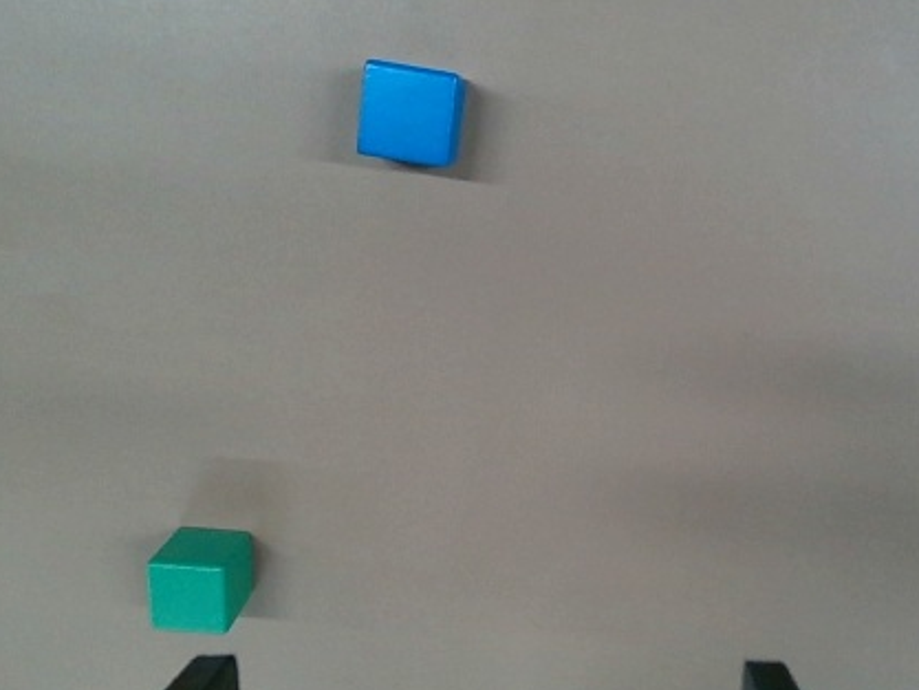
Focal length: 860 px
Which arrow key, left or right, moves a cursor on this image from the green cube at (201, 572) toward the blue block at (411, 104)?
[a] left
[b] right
[b] right
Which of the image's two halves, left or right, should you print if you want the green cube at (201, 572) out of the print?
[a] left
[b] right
[b] right
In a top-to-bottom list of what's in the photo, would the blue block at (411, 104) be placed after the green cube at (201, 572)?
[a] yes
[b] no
[b] no
